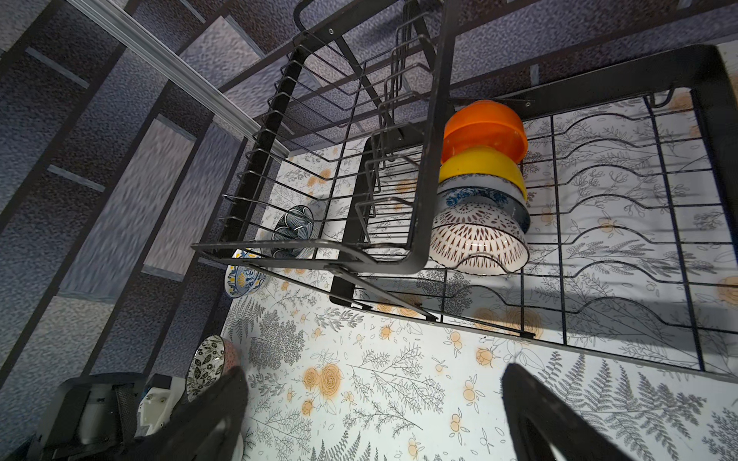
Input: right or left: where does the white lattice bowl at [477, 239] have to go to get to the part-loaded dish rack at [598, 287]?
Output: right
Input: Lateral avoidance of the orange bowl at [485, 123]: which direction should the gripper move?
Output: left
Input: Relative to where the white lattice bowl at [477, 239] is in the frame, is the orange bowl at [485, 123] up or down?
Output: up
